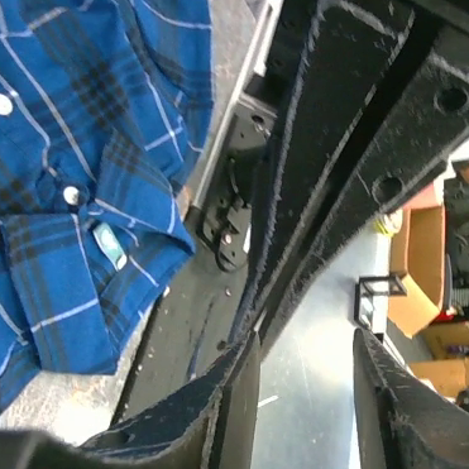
if the hand moves 100mm straight ahead, does it still fall short of the cloth at [56, 77]
yes

Lateral shift needed to align the end effector with the cloth at [56, 77], in mm? Digits only. Use signs: + is right.
-177

